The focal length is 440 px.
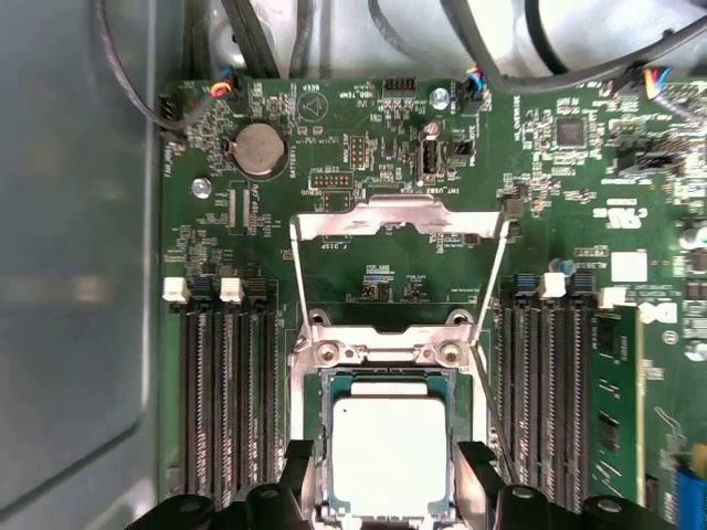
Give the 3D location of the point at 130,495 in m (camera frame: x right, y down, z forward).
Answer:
(-0.081, 0.082, 0.157)

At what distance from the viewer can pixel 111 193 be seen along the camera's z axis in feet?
0.474

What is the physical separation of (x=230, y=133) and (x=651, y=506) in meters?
0.217

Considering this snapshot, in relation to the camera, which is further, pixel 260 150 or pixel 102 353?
pixel 260 150

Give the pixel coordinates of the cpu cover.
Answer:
(398, 224)

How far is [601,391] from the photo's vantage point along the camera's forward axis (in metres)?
0.157

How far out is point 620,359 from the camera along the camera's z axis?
5.73 inches

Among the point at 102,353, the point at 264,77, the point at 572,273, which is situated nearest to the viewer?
the point at 102,353

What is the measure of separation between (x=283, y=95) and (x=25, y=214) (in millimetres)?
102

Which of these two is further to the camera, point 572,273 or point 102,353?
point 572,273

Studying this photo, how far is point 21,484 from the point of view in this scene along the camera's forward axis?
107 millimetres

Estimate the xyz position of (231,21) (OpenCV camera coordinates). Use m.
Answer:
(-0.052, -0.106, 0.184)

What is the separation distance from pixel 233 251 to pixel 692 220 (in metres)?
0.181

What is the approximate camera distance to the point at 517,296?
0.511 ft

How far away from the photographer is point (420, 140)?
6.60 inches

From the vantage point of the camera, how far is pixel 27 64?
0.108 m

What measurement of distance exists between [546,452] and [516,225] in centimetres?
8.8

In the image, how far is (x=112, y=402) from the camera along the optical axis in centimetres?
14.6
